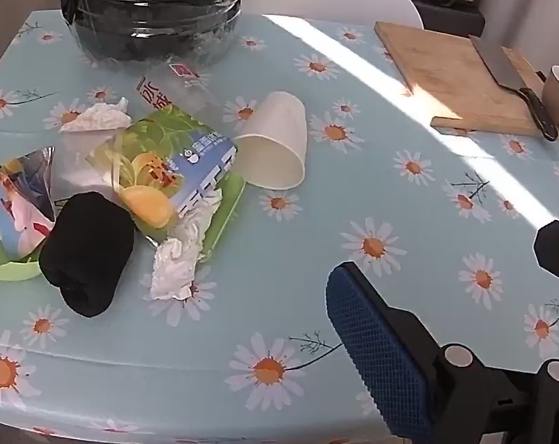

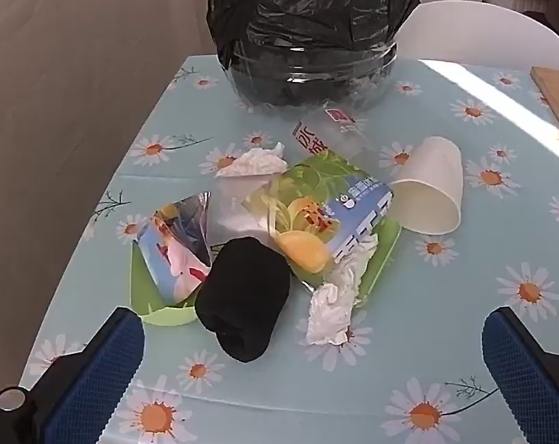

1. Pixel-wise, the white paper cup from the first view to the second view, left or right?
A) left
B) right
B)
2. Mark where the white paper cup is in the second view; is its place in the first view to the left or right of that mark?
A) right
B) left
B)
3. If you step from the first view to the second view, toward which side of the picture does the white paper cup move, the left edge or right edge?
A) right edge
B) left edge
A)
